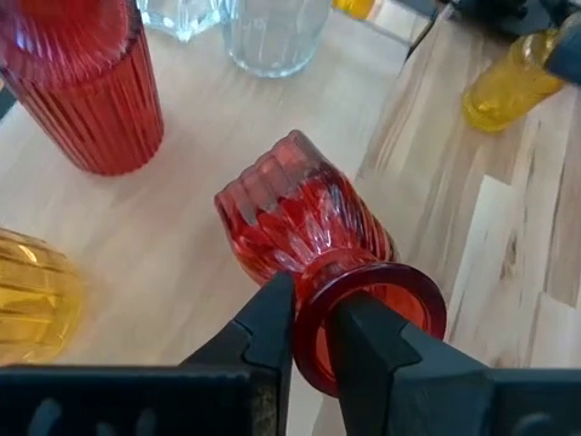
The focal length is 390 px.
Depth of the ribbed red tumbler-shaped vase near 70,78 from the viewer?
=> 13.8 centimeters
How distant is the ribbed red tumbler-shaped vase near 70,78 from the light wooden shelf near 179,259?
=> 10.5 centimeters
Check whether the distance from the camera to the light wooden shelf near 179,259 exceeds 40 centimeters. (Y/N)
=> N
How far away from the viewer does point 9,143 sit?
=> 21.0 centimeters
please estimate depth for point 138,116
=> 18.1 centimeters
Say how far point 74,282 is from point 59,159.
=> 7.2 centimeters
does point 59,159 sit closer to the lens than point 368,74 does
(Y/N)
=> Y
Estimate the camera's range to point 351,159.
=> 24.8 centimeters
